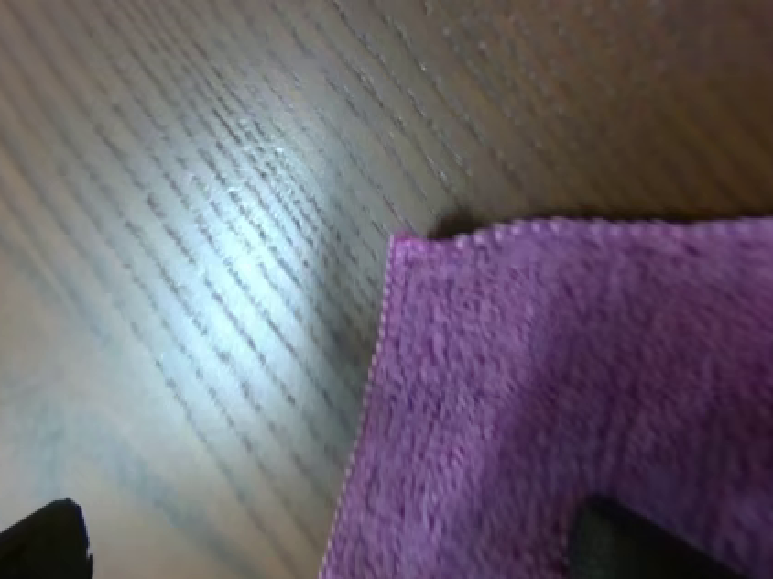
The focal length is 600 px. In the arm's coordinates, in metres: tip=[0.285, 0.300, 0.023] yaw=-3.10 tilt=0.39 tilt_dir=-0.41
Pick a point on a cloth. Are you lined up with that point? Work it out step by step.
Cloth: pixel (656, 365)
Spot straight below the gripper: (360, 476)
Gap right in the image: about 0.048 m
Gap up in the image: about 0.028 m
Image right, in the arm's axes = (cos(yaw), sin(yaw)) = (cos(-3.10), sin(-3.10)) = (-0.999, -0.042)
Image up, in the arm's axes = (-sin(yaw), cos(yaw)) = (0.042, -0.999)
Move = gap right * image right + gap up * image up = 0.048 * (-0.999, -0.042) + 0.028 * (0.042, -0.999) = (-0.047, -0.030) m
Goal = tip + move = (0.285, 0.300) + (-0.047, -0.030) = (0.238, 0.270) m
Distance to move = sqrt((-0.047)^2 + (-0.030)^2) = 0.056 m
Lined up (within 0.02 m)? 0.056 >= 0.02, so no
